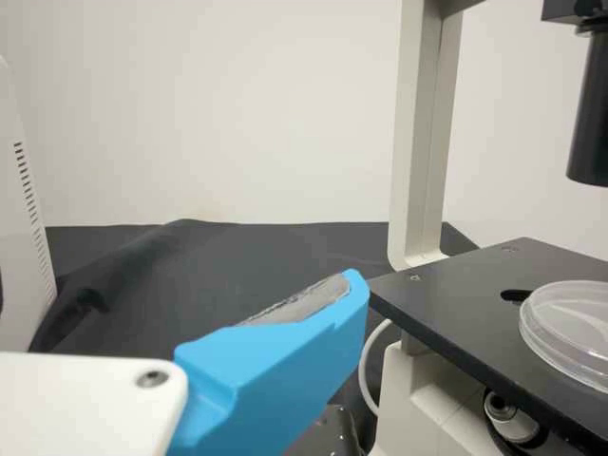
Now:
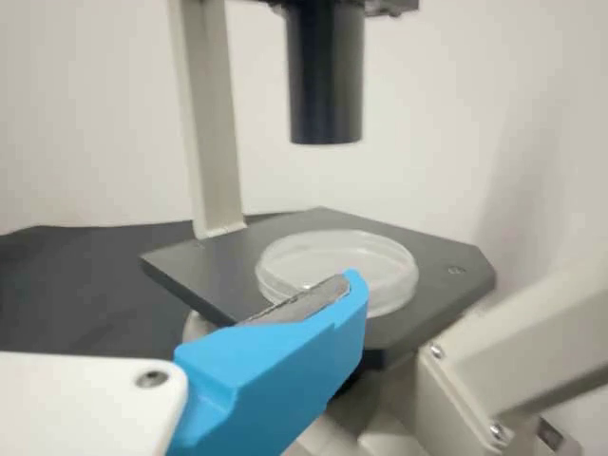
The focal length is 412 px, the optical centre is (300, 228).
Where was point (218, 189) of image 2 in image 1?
[424, 215]
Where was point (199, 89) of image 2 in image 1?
[423, 110]
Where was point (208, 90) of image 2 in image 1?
[431, 111]
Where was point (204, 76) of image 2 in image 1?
[430, 96]
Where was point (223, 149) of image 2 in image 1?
[436, 173]
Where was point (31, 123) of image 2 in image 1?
[190, 125]
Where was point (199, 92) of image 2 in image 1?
[423, 113]
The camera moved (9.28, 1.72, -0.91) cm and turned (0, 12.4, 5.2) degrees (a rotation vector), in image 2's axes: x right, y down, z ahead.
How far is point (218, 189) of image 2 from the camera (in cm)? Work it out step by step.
Same point in image 1: (424, 215)
Lens distortion: small
Corrected for the turn = (424, 215) rotated by (0, -12.4, -5.2) degrees = (330, 209)
Disparity in x = 330 - 218 = 112 px
Pixels from centre = 330 - 300 = 30 px
Depth = (focal length * move right - pixels from centre * move ahead) / disparity = (412 * 9.28 - 30 * (-0.91)) / 112 = (3823.36 - (-27.3)) / 112 = 3850.66 / 112 = 34.4 cm
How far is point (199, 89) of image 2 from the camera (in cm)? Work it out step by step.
Same point in image 1: (423, 110)
Lens distortion: small
Corrected for the turn = (423, 110) rotated by (0, -12.4, -5.2) degrees = (320, 108)
Disparity in x = 320 - 199 = 121 px
Pixels from centre = 320 - 300 = 20 px
Depth = (focal length * move right - pixels from centre * move ahead) / disparity = (412 * 9.28 - 20 * (-0.91)) / 121 = (3823.36 - (-18.2)) / 121 = 3841.56 / 121 = 31.7 cm
